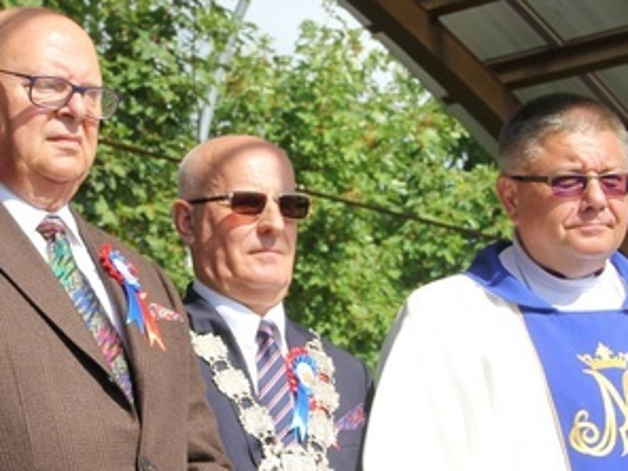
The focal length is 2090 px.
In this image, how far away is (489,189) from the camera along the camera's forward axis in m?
24.2

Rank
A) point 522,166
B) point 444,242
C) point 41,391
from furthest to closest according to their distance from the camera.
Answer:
1. point 444,242
2. point 522,166
3. point 41,391

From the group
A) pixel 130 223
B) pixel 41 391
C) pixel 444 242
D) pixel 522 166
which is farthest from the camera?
pixel 444 242

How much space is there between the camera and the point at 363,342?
1985cm

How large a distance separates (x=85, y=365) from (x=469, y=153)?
22.6 m

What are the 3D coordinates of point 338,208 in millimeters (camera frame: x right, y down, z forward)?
(234, -255, 20170)

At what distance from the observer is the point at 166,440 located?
13.9ft

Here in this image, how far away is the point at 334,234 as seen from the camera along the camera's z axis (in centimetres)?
2006

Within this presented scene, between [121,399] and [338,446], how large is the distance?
915 mm

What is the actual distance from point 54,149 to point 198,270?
0.88 meters

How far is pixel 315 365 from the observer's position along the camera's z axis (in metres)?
5.09

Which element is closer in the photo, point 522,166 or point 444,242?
point 522,166

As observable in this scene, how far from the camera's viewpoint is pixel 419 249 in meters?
22.0

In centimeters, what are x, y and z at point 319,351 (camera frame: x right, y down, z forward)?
(1, 29, 517)

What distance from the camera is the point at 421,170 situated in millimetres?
23743

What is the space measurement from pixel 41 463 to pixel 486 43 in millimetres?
5450

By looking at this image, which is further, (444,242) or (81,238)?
(444,242)

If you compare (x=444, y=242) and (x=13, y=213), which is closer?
(x=13, y=213)

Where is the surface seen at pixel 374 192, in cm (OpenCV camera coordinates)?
(63, -45, 2195)

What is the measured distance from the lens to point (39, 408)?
160 inches

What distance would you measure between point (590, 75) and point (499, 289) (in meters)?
4.09

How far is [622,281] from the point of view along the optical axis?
5.40 meters

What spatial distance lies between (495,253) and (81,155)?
1342mm
